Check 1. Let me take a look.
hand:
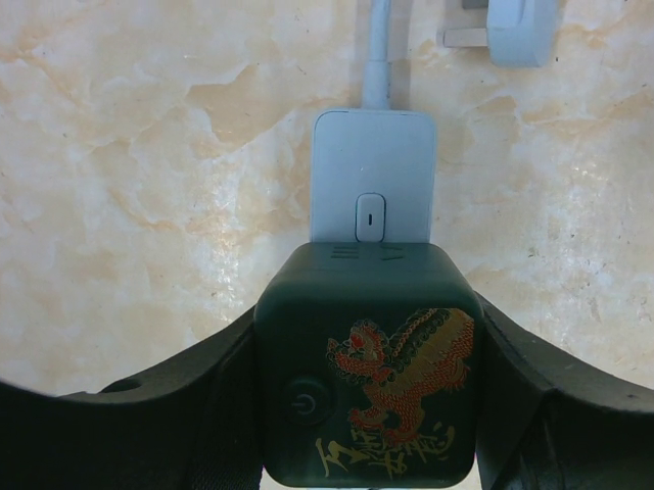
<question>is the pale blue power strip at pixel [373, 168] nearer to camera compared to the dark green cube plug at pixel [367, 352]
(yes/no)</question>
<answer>no</answer>
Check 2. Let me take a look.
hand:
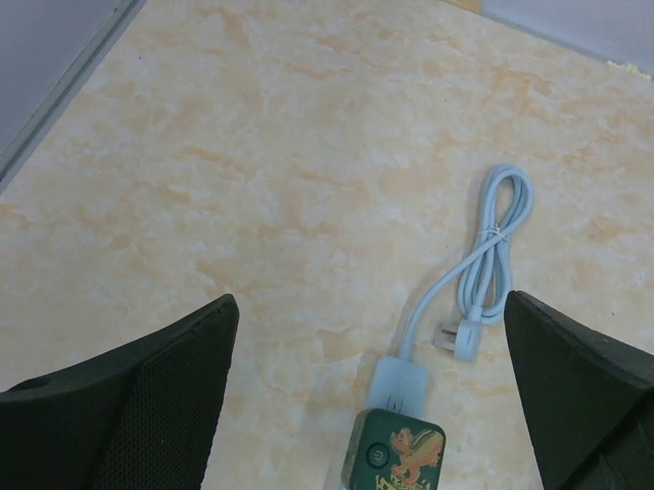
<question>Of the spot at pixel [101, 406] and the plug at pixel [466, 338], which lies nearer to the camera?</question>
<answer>the spot at pixel [101, 406]</answer>
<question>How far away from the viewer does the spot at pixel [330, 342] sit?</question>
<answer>38.9 centimetres</answer>
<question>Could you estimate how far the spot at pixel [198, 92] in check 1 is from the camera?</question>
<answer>18.7 centimetres</answer>
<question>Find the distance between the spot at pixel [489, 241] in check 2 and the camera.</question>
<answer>40.3 centimetres</answer>
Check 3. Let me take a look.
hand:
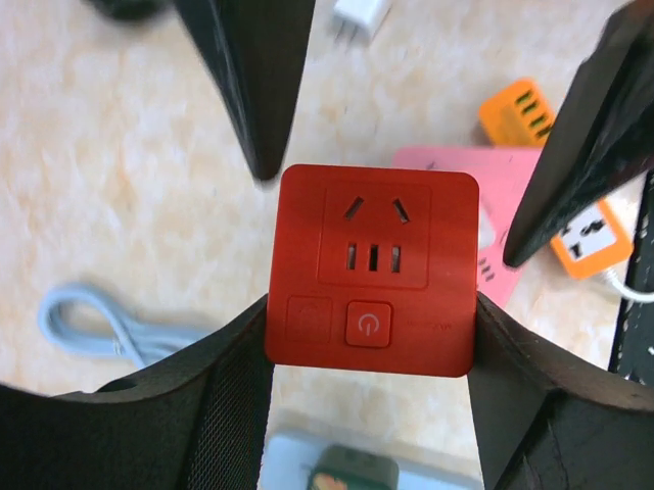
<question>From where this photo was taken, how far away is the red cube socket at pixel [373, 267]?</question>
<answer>12.6 centimetres</answer>
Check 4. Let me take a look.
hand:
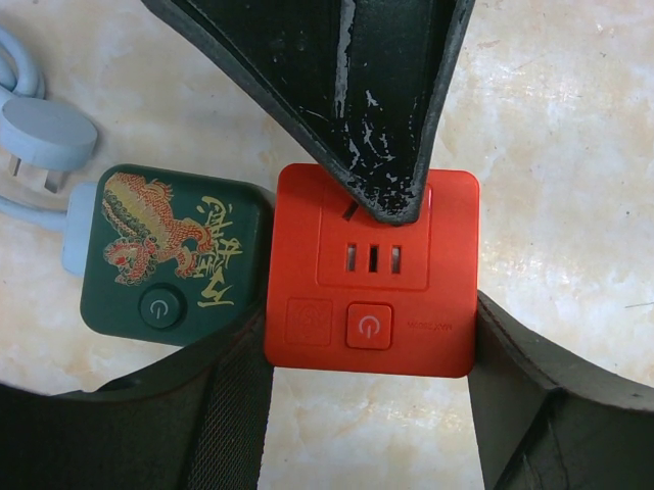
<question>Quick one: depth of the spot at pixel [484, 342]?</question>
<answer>11.7 centimetres</answer>
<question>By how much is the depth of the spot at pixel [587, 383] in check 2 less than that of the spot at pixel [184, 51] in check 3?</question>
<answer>35.5 centimetres</answer>
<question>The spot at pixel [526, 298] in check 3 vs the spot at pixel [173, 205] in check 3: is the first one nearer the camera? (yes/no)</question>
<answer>yes</answer>
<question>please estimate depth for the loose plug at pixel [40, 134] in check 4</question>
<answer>20.9 centimetres</answer>
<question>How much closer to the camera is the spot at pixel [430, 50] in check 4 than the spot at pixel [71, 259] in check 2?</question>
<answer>30.8 centimetres</answer>
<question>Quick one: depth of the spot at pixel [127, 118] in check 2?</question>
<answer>45.8 centimetres</answer>
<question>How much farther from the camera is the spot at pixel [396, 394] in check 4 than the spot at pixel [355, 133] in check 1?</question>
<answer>7.3 centimetres</answer>
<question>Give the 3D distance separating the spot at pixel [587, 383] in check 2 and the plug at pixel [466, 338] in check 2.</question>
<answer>28.9 centimetres</answer>
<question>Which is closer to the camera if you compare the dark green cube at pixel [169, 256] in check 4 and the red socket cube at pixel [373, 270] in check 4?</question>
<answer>the red socket cube</answer>
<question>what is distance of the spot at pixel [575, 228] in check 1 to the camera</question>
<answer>17.1 centimetres</answer>
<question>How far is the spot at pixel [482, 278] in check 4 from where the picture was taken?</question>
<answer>22.2 centimetres</answer>
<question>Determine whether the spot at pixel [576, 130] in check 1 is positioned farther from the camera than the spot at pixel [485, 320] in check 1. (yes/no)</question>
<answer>yes</answer>
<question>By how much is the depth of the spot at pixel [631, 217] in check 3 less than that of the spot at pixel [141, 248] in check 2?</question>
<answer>7.2 centimetres</answer>
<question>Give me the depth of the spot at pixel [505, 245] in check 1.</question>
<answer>17.7 centimetres</answer>
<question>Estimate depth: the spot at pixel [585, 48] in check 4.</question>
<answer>21.6 centimetres</answer>
